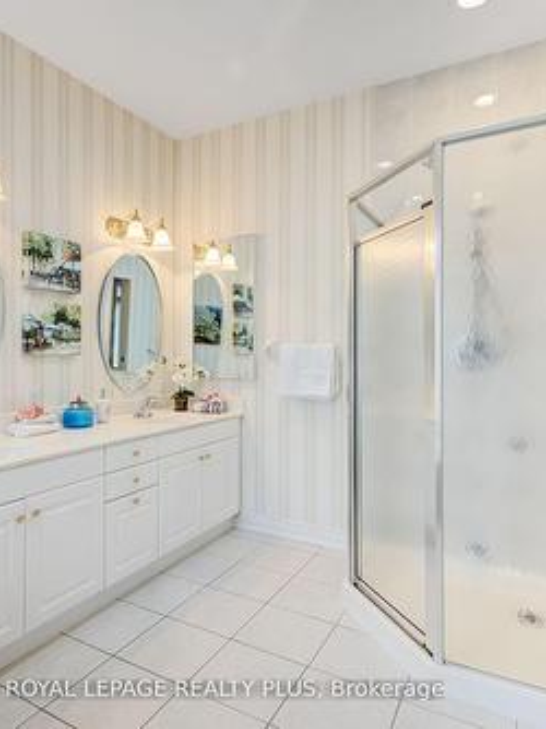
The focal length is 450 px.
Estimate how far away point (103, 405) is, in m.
2.735
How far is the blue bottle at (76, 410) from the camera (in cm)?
249.8
